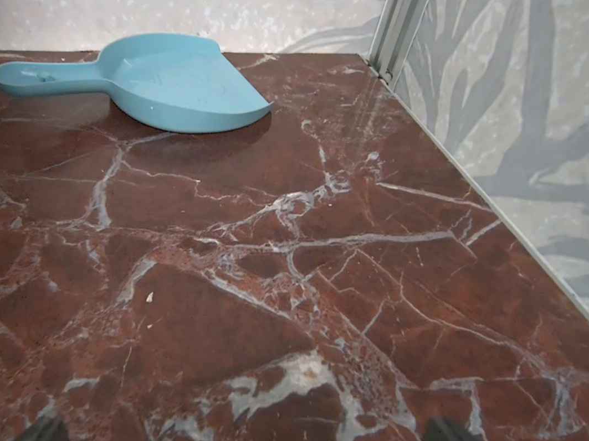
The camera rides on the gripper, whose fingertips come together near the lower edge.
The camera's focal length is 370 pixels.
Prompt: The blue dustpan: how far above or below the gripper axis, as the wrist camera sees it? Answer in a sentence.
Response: I'd say 4.1 centimeters up.

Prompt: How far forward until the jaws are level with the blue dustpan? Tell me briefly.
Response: Around 29.6 centimeters to go.

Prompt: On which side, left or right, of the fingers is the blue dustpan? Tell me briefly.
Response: Left, that's it.

